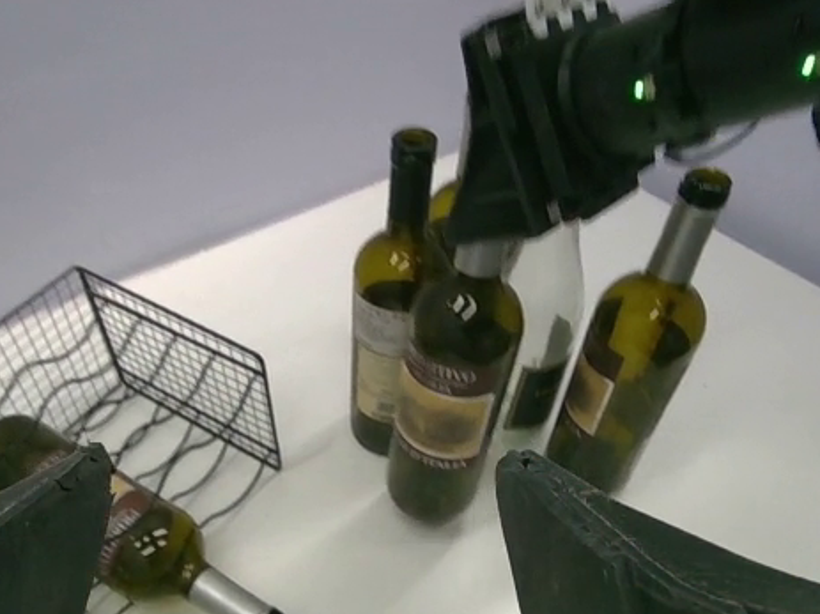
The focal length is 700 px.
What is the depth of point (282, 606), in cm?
53.2
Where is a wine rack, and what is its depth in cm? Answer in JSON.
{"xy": [89, 358], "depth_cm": 71.2}
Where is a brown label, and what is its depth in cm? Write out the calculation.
Position in the image: (443, 420)
Opposite edges: (400, 402), (490, 418)
Apparent span = √((490 - 400)² + (418 - 402)²) = 91 px
Physical span ≈ 6.0 cm
Distance = focal length · physical span / apparent span = 700 · 6.0 / 91 = 46.2 cm
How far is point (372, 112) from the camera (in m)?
0.863
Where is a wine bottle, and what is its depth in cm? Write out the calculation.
Position in the image: (466, 326)
Opposite edges: (403, 364), (502, 392)
Apparent span = √((502 - 403)² + (392 - 364)²) = 103 px
Physical span ≈ 6.6 cm
Distance = focal length · physical span / apparent span = 700 · 6.6 / 103 = 44.9 cm
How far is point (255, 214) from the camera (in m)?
0.858
